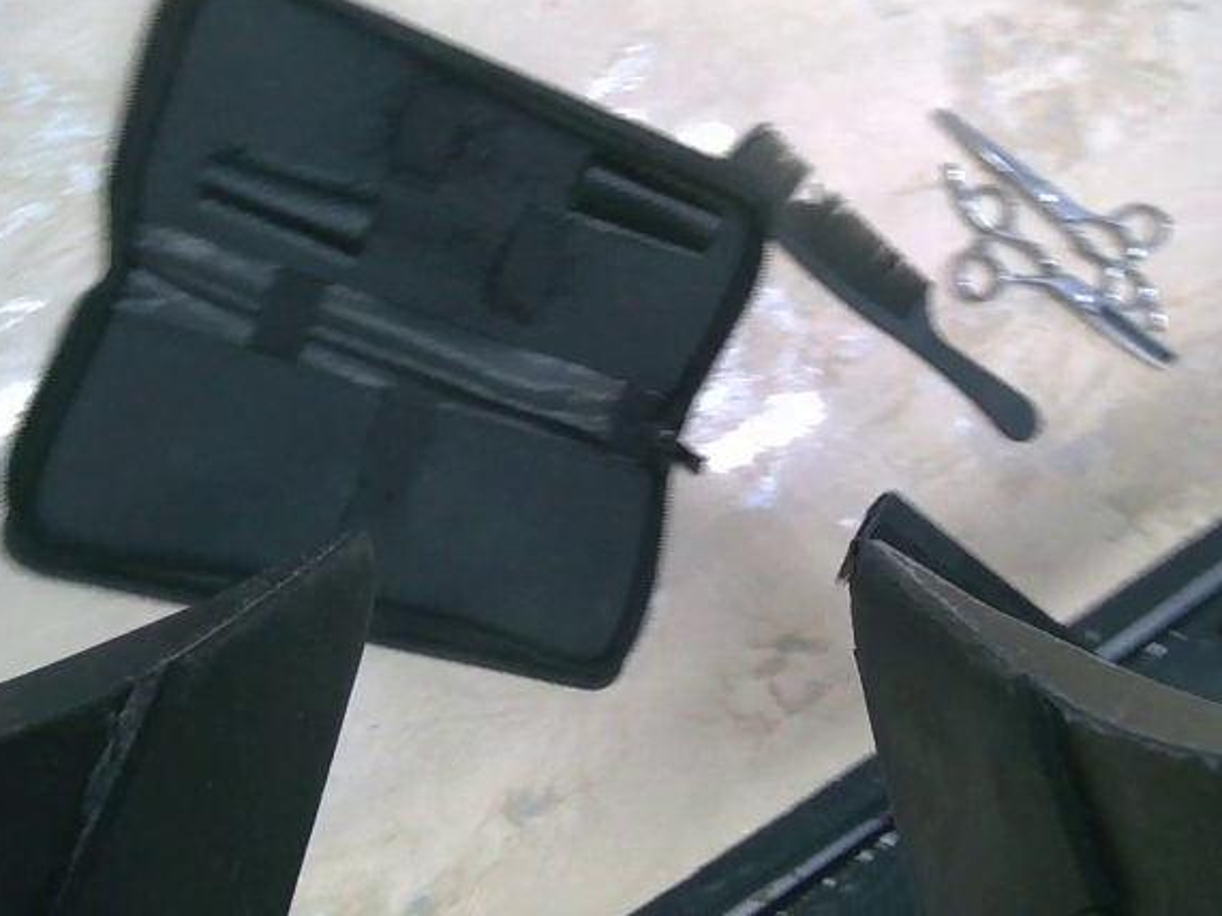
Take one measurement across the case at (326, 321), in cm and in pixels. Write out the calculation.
True size ≈ 21.3 cm
Opposite edges: (110, 251), (676, 435)
Apparent size = √((676 - 110)² + (435 - 251)²) = 595 px
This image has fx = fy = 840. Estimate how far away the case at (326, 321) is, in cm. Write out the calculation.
Distance = focal length × true size / apparent size = 840 × 21.3 / 595 = 30.1 cm
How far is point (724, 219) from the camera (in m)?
0.317
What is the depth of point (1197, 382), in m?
0.446
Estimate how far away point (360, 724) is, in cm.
31.9
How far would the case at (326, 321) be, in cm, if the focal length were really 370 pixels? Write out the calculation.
Distance = focal length × true size / apparent size = 370 × 21.3 / 595 = 13.2 cm
